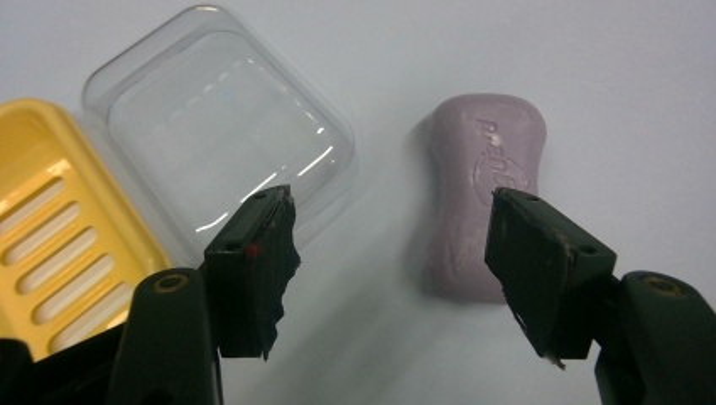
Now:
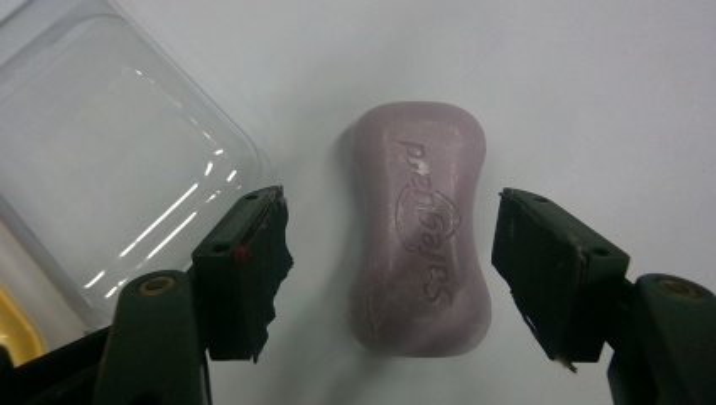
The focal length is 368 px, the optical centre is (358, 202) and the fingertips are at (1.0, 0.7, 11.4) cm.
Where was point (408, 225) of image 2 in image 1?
[485, 185]
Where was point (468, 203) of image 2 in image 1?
[535, 171]
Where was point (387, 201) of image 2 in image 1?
[466, 165]
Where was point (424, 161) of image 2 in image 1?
[497, 134]
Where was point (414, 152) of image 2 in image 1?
[488, 128]
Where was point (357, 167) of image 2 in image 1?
[435, 143]
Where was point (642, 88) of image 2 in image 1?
[683, 93]
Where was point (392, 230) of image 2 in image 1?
[471, 188]
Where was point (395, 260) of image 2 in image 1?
[474, 213]
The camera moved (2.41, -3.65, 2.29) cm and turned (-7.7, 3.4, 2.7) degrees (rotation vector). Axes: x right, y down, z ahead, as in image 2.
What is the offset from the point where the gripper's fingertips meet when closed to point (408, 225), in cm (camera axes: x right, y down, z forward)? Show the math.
In image 1: (485, 185)
Lens distortion: small
With the camera's turn undone = (485, 185) rotated by (7.7, -3.4, -2.7) degrees = (461, 130)
Parallax in y = 130 - 225 = -95 px
Pixels from centre = 130 - 202 = -72 px
Depth = (focal length × move down - pixels from centre × move ahead) / parallax = (368 × (-3.65) - (-72) × 2.29) / (-95) = (-1343.2 - (-164.88)) / (-95) = -1178.32 / (-95) = 12.4 cm
Right of the camera = (x - centre x) × depth / focal length = (408 - 358) × 12.4 / 368 = 1.7 cm
Down from the camera = (y - centre y) × depth / focal length = (225 - 202) × 12.4 / 368 = 0.8 cm
From the fingertips = (right, down, depth) - fingertips = (1.7, 0.8, 12.4) - (1.0, 0.7, 11.4) = (0.7, 0.1, 1.0) cm
Between the fingers? maybe
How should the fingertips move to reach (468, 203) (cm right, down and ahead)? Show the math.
In image 1: (535, 171)
Lens distortion: small
With the camera's turn undone = (535, 171) rotated by (7.7, -3.4, -2.7) degrees = (510, 114)
Parallax in y = 114 - 203 = -89 px
Pixels from centre = 114 - 202 = -88 px
Depth = (focal length × move down - pixels from centre × move ahead) / parallax = (368 × (-3.65) - (-88) × 2.29) / (-89) = (-1343.2 - (-201.52)) / (-89) = -1141.68 / (-89) = 12.8 cm
Right of the camera = (x - centre x) × depth / focal length = (468 - 358) × 12.8 / 368 = 3.8 cm
Down from the camera = (y - centre y) × depth / focal length = (203 - 202) × 12.8 / 368 = 0.0 cm
From the fingertips = (right, down, depth) - fingertips = (3.8, 0.0, 12.8) - (1.0, 0.7, 11.4) = (2.8, -0.7, 1.4) cm
Between the fingers? no
